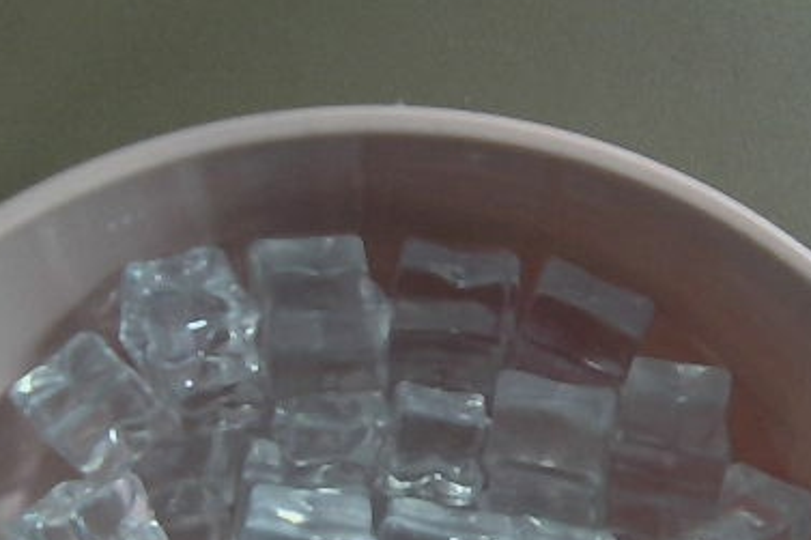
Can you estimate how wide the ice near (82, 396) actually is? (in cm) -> ~2.3 cm.
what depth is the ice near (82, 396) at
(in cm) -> ~17.7 cm.
